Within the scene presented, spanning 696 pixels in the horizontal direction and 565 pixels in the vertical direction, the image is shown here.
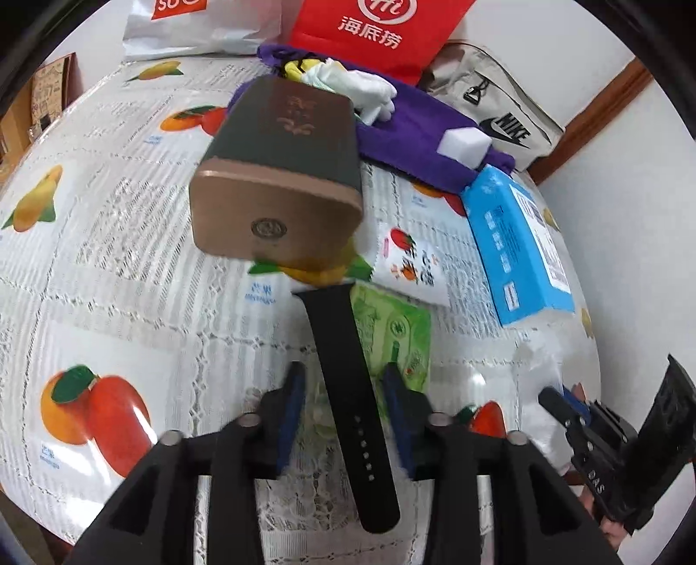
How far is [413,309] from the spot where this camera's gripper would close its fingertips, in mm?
51

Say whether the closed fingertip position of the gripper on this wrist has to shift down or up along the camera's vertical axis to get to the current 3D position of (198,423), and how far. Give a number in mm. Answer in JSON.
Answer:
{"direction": "down", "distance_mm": 22}

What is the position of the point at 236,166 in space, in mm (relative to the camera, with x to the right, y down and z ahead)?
(-44, -56, 93)

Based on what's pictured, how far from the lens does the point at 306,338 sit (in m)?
0.143

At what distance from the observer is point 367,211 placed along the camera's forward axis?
20.1 cm

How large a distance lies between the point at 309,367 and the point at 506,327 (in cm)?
18.3

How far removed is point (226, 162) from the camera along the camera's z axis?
0.302 ft

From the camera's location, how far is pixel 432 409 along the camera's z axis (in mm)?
86

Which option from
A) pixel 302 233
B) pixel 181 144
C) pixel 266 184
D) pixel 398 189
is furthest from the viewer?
pixel 398 189

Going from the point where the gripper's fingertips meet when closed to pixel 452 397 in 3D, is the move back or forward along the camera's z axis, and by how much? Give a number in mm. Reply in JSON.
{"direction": "forward", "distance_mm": 36}

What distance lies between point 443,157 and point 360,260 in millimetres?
144

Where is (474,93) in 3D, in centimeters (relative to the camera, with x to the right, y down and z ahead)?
(23.3, -37.3, 32.3)

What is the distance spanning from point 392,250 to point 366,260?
21 mm

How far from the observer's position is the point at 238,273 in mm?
141

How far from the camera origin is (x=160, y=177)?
14.0cm

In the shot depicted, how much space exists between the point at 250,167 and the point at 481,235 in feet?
0.746

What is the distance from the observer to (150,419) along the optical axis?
0.093 metres

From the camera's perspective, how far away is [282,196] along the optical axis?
104mm

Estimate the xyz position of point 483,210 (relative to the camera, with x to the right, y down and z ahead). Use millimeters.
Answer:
(141, -92, 231)

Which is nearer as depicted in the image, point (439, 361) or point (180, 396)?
point (180, 396)

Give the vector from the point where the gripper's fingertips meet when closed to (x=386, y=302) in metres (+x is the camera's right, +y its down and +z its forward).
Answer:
(0.023, -0.034, 0.008)

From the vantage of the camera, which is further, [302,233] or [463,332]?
[463,332]

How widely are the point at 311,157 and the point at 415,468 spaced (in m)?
0.129

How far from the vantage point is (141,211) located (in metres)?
0.127

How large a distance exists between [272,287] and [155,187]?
0.113 meters

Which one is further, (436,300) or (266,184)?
(436,300)

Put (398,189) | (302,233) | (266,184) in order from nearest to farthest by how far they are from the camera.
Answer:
1. (266,184)
2. (302,233)
3. (398,189)
